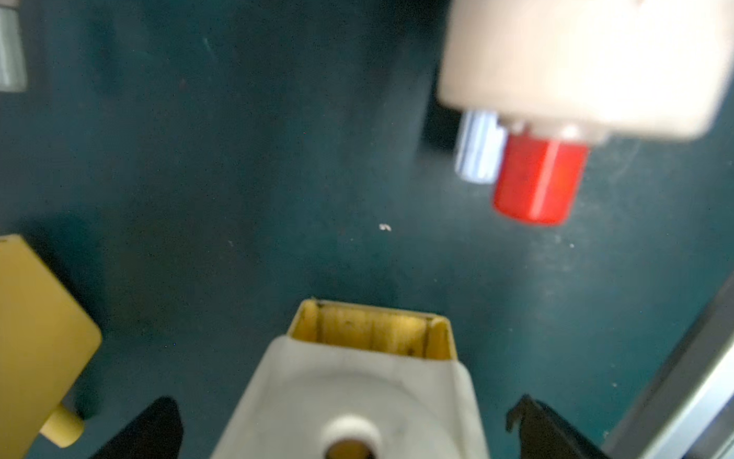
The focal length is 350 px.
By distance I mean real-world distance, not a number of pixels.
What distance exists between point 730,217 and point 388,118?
96 mm

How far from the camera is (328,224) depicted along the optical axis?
0.110 meters

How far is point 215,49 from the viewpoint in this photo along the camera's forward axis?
9.7 cm

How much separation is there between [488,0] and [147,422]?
0.323 feet

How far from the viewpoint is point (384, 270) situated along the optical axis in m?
0.113

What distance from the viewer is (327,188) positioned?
4.20 inches

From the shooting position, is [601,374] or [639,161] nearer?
[639,161]

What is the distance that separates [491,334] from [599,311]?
0.032 metres

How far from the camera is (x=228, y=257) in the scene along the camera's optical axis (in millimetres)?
117

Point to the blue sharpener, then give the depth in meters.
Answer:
[585, 26], 0.028 meters

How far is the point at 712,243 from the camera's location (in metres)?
0.103

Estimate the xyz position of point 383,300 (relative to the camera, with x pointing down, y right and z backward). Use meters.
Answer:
(0.022, 0.005, -0.117)

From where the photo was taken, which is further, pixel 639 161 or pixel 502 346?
pixel 502 346

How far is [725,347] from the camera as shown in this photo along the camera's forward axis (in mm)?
112

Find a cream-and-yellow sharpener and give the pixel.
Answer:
(313, 396)

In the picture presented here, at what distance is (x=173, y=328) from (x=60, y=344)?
35 mm

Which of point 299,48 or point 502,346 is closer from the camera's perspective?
point 299,48

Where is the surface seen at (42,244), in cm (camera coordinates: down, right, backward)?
(0.5, -12.0, -12.3)

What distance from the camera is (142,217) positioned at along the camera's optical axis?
0.380 ft
